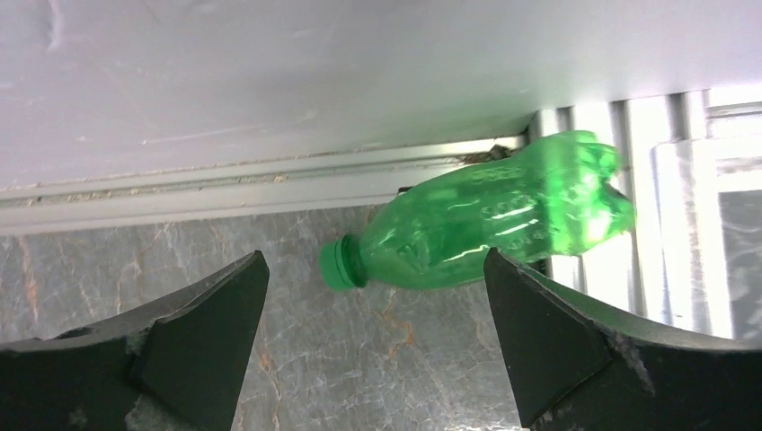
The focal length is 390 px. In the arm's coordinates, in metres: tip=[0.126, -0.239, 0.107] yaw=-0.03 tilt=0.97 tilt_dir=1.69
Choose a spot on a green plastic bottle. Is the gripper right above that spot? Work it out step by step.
Green plastic bottle: pixel (533, 204)
Where the gripper would land: (397, 256)
Gap right in the picture ≈ 0.064 m
Gap up in the picture ≈ 0.024 m
Picture right, in the arm's axes = (cos(yaw), sin(yaw)) = (cos(-0.03), sin(-0.03)) = (1.000, -0.030)
Picture up, in the arm's axes = (-sin(yaw), cos(yaw)) = (0.030, 1.000)
Move = gap right × picture right + gap up × picture up = 0.064 × (1.000, -0.030) + 0.024 × (0.030, 1.000) = (0.065, 0.022) m
Target = tip + move = (0.126, -0.239) + (0.065, 0.022) = (0.191, -0.217) m
Distance to move = √(0.065² + 0.022²) = 0.069 m
Lined up (within 0.02 m)? 0.069 ≥ 0.02, so no
